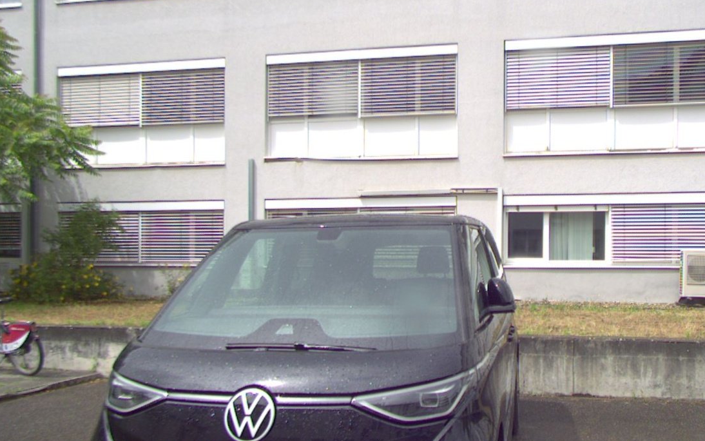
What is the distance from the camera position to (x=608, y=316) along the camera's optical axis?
9.11 meters

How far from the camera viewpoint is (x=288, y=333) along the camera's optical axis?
3.00 meters

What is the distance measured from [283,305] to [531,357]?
12.4 ft

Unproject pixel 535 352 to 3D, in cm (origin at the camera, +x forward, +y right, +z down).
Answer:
(732, 218, 151)

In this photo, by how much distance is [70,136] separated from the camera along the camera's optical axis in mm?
13086

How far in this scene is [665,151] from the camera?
39.6ft

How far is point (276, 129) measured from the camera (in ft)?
48.1

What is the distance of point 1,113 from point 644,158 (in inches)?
472

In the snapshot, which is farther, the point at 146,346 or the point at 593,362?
the point at 593,362

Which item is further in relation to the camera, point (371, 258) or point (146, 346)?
point (371, 258)

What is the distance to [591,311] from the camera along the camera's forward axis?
1044 centimetres

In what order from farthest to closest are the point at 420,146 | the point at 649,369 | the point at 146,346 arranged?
the point at 420,146 → the point at 649,369 → the point at 146,346

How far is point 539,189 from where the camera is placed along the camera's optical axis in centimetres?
1271

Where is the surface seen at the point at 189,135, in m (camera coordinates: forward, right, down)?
(15.26, -3.64, -1.82)

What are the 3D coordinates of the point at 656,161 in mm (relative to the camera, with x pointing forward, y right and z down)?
(12089, 5975, -1123)

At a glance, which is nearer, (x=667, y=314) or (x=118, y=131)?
(x=667, y=314)

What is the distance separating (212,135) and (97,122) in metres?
2.83

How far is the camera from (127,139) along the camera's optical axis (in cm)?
1573

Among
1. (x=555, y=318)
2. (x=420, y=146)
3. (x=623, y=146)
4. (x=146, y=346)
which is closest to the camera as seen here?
(x=146, y=346)

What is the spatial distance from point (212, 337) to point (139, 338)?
438 mm

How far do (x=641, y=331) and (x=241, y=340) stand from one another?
605 centimetres

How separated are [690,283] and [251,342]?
1076 cm

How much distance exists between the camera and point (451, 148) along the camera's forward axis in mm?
13464
